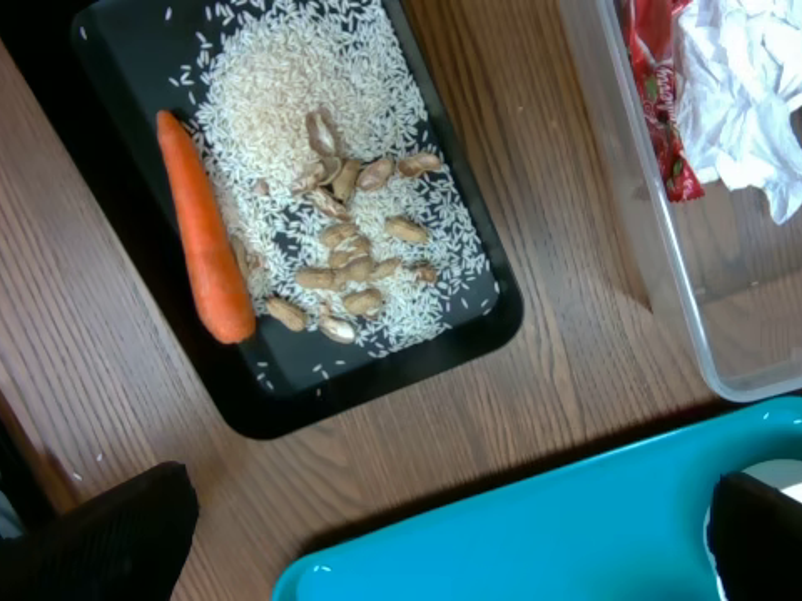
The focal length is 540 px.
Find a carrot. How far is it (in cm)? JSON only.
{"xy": [221, 292], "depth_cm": 30.9}
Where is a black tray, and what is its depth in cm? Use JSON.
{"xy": [102, 116], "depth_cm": 30.0}
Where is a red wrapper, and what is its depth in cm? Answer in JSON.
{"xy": [647, 67], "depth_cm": 27.2}
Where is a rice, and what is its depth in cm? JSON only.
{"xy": [309, 57], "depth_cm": 29.7}
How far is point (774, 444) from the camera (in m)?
0.372
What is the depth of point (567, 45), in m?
0.306
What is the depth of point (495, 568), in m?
0.390
